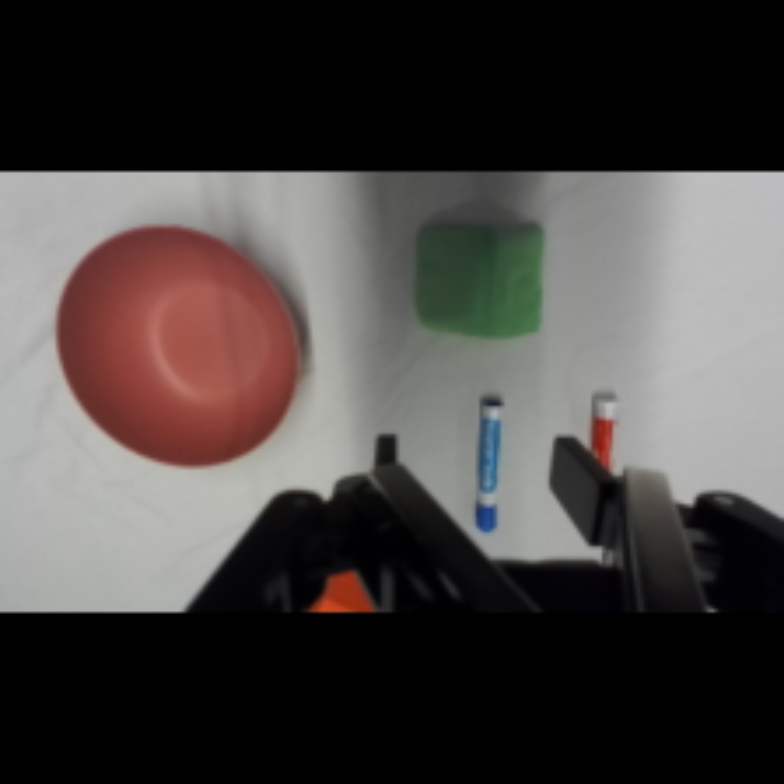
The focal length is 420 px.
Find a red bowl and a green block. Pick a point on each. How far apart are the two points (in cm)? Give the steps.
Red bowl: pixel (176, 344), depth ≈ 35.3 cm
Green block: pixel (481, 274), depth ≈ 32.2 cm
Difference in the image plane ≈ 25.3 cm
Depth difference = 35.3 - 32.2 = 3.1 cm
Distance = √(difference in the image plane² + depth difference²) = √(25.3² + 3.1²) = 25.5 cm
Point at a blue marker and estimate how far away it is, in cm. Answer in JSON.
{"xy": [491, 460], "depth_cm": 36.7}
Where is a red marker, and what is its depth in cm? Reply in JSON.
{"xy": [603, 425], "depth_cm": 35.9}
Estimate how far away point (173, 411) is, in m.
0.351
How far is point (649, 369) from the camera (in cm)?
36.0
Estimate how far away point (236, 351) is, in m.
0.355
